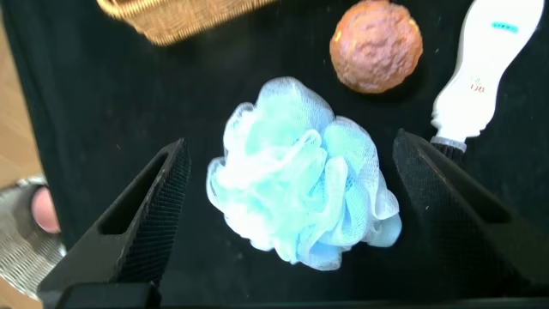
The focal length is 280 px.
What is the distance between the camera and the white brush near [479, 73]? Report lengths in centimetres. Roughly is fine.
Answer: 22
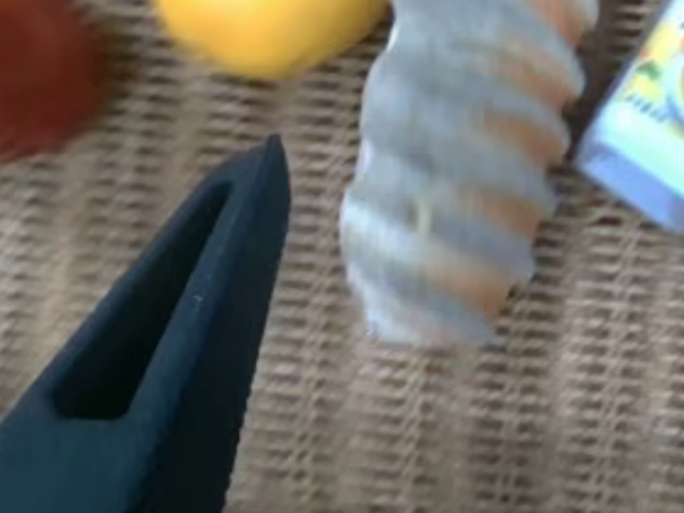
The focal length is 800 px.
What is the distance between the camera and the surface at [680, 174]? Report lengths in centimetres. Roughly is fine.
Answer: 18
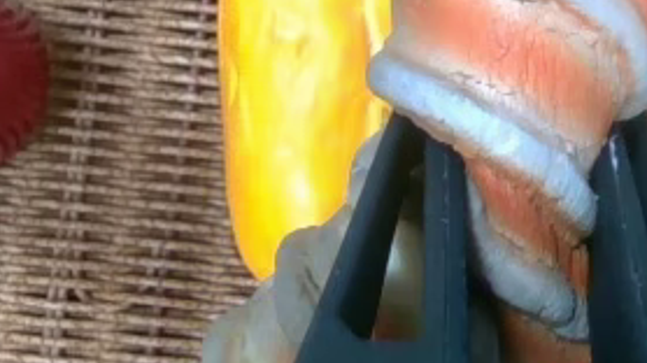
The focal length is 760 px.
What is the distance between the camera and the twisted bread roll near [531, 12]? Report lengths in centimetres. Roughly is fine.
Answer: 9
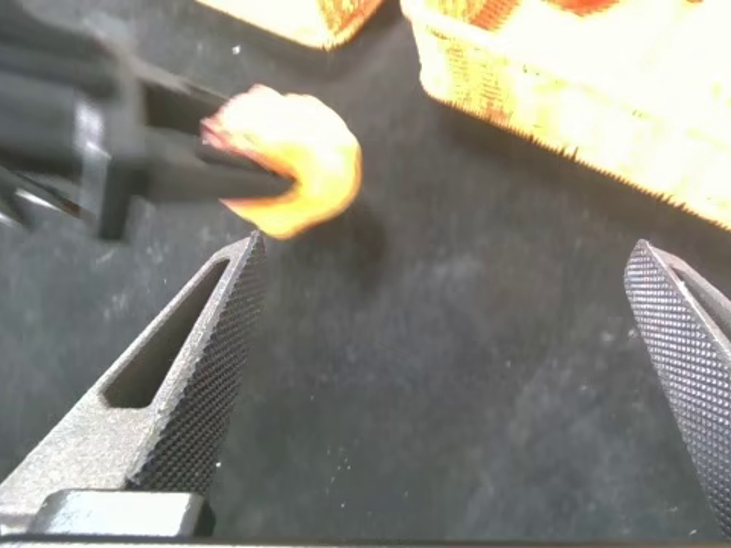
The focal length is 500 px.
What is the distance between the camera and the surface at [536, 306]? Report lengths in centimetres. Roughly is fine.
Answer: 27
